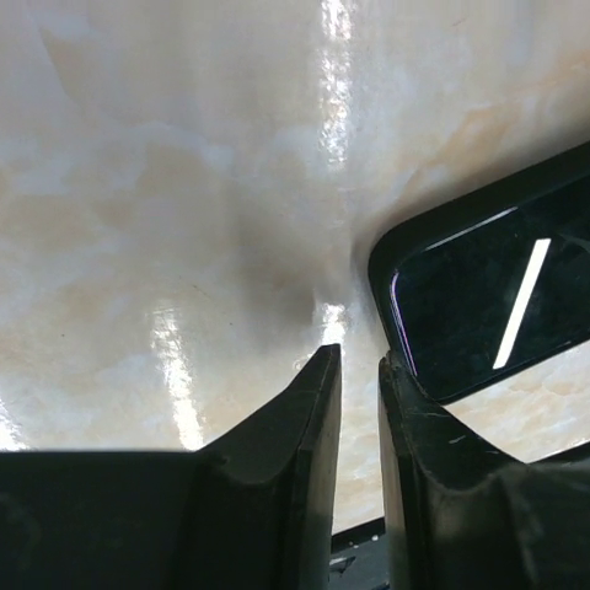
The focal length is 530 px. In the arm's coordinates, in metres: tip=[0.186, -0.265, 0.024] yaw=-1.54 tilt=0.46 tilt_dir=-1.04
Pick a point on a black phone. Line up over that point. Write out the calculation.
Black phone: at (510, 273)
Where the gripper would land: (337, 333)
Error right in the image ~ 0.049 m
Error up in the image ~ 0.018 m
Image right, in the arm's axes = (cos(yaw), sin(yaw)) = (cos(-1.54), sin(-1.54)) = (0.031, -1.000)
Image up, in the arm's axes = (-sin(yaw), cos(yaw)) = (1.000, 0.031)
Move = error right * image right + error up * image up = 0.049 * (0.031, -1.000) + 0.018 * (1.000, 0.031) = (0.020, -0.048) m
Goal = tip + move = (0.186, -0.265) + (0.020, -0.048) = (0.206, -0.313) m
Length of the move = sqrt(0.020**2 + (-0.048)**2) = 0.052 m
Lined up before the move (within 0.02 m)? 0.052 >= 0.02, so no
